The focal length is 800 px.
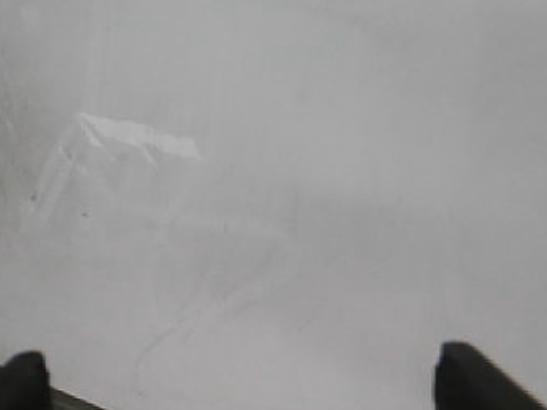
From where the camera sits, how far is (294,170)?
267 mm

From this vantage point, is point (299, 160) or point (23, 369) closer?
point (23, 369)

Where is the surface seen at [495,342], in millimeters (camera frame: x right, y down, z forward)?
(66, 41, 243)

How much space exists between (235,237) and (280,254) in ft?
0.057

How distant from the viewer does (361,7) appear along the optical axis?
0.255m

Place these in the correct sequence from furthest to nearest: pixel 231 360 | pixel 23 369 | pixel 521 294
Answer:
pixel 231 360 → pixel 521 294 → pixel 23 369

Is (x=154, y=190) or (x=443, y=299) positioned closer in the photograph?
(x=443, y=299)

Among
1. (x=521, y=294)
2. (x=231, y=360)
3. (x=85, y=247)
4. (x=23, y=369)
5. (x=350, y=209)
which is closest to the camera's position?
(x=23, y=369)

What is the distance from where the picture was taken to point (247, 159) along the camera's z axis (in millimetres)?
274

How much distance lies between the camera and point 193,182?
0.929 ft

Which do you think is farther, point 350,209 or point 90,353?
point 90,353

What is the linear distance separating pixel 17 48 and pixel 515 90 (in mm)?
191

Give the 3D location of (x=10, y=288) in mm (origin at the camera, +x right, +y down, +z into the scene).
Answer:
(-106, 33, 319)

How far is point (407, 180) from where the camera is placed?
25.2 centimetres

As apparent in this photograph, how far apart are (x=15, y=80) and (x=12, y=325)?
0.322 feet

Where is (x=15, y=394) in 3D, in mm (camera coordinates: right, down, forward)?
(-31, 23, 96)

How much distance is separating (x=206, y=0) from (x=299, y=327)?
0.385 feet

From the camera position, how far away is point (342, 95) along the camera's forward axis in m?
0.259

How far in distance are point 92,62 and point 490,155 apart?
0.150 m

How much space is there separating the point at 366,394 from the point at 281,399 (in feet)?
0.099

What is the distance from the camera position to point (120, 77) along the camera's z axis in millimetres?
294

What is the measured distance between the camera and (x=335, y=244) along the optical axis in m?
0.262

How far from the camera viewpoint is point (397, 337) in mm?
255
